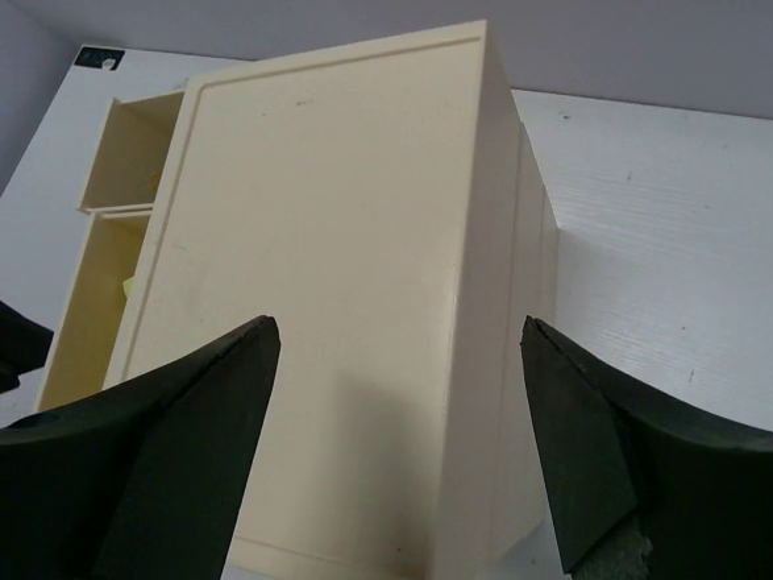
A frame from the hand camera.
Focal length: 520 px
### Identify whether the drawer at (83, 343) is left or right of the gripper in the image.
Left!

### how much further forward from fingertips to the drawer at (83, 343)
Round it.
Looks like 6 cm.

